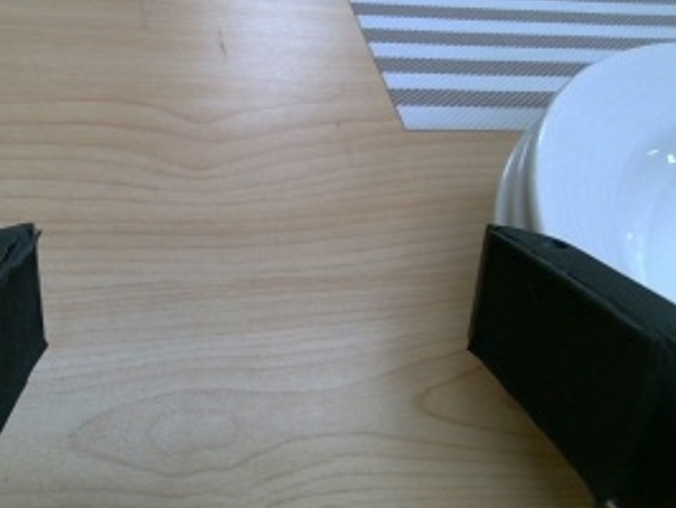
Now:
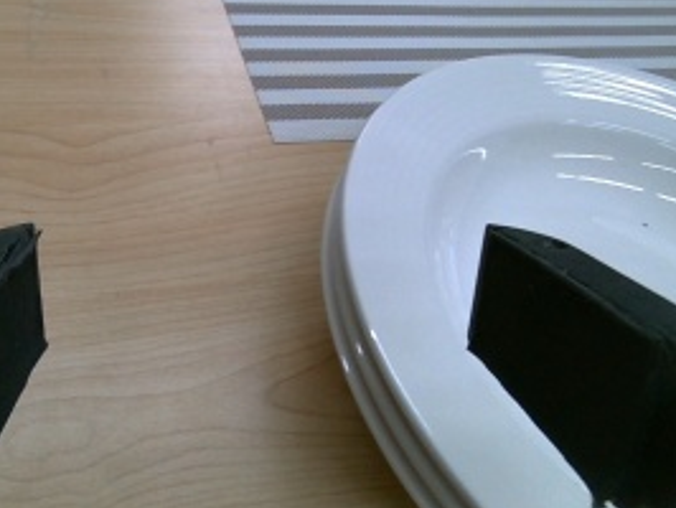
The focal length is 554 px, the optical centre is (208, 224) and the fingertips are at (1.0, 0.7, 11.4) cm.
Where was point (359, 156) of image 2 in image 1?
[545, 144]
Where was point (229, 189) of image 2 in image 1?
[362, 175]
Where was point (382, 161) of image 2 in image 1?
[568, 151]
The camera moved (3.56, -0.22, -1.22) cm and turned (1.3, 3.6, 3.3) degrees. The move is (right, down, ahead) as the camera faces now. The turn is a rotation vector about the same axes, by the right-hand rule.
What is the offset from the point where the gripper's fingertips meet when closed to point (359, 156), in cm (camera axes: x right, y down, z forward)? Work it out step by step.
Match in image 1: (545, 144)
Lens distortion: small
Corrected for the turn = (545, 144) rotated by (-1.3, -3.6, -3.3) degrees = (493, 142)
Disparity in x = 493 - 359 = 134 px
Pixels from centre = 493 - 208 = 285 px
Depth = (focal length × move right - pixels from centre × move ahead) / disparity = (554 × 3.56 - 285 × (-1.22)) / 134 = (1972.24 - (-347.7)) / 134 = 2319.94 / 134 = 17.3 cm
Right of the camera = (x - centre x) × depth / focal length = (359 - 208) × 17.3 / 554 = 4.7 cm
Down from the camera = (y - centre y) × depth / focal length = (156 - 224) × 17.3 / 554 = -2.1 cm
From the fingertips = (right, down, depth) - fingertips = (4.7, -2.1, 17.3) - (1.0, 0.7, 11.4) = (3.7, -2.8, 5.9) cm
If I closed now, would that point be between the fingertips? no
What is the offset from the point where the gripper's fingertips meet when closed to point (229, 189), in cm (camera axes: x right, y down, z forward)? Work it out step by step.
Match in image 1: (362, 175)
Lens distortion: small
Corrected for the turn = (362, 175) rotated by (-1.3, -3.6, -3.3) degrees = (322, 181)
Disparity in x = 322 - 229 = 93 px
Pixels from centre = 322 - 208 = 114 px
Depth = (focal length × move right - pixels from centre × move ahead) / disparity = (554 × 3.56 - 114 × (-1.22)) / 93 = (1972.24 - (-139.08)) / 93 = 2111.32 / 93 = 22.7 cm
Right of the camera = (x - centre x) × depth / focal length = (229 - 208) × 22.7 / 554 = 0.9 cm
Down from the camera = (y - centre y) × depth / focal length = (189 - 224) × 22.7 / 554 = -1.4 cm
From the fingertips = (right, down, depth) - fingertips = (0.9, -1.4, 22.7) - (1.0, 0.7, 11.4) = (-0.1, -2.1, 11.3) cm
If I closed now, would that point be between the fingertips? no
